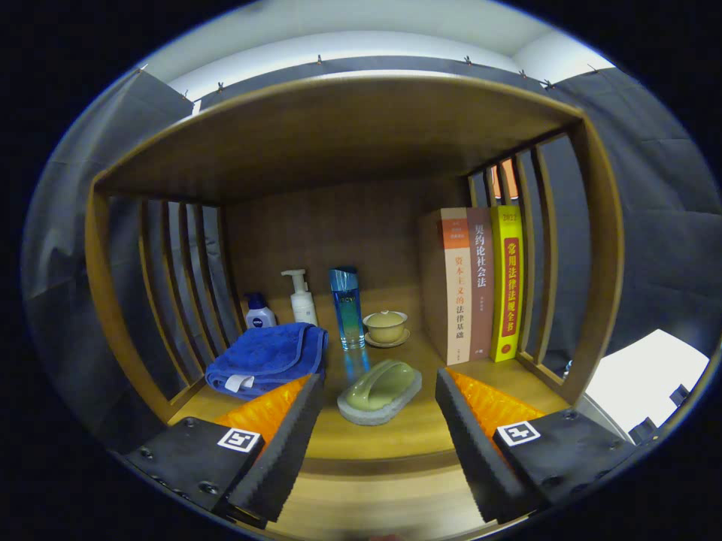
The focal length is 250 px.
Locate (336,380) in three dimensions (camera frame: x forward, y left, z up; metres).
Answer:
(0.363, 0.043, -0.205)

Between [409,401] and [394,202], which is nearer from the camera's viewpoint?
[409,401]

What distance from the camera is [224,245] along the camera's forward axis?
0.49 m

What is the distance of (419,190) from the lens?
49.5cm

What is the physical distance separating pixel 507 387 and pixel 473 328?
12.3 cm

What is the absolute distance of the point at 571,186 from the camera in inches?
29.00

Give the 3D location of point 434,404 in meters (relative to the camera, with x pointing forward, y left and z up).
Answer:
(0.269, -0.094, -0.203)

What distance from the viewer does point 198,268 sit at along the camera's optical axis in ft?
1.31

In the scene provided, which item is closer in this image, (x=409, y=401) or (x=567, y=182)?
(x=409, y=401)

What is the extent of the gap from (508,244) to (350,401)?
1.068 feet

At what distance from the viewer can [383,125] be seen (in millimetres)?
231

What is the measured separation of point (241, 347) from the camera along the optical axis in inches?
14.27

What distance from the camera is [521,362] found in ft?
1.02

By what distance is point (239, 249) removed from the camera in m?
0.52

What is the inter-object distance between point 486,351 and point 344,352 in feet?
0.89

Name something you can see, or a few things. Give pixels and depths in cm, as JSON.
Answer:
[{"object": "shelf", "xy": [371, 442], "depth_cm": 21.2}]

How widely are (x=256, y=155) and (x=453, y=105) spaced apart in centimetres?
24.3

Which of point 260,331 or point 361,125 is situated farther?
point 260,331
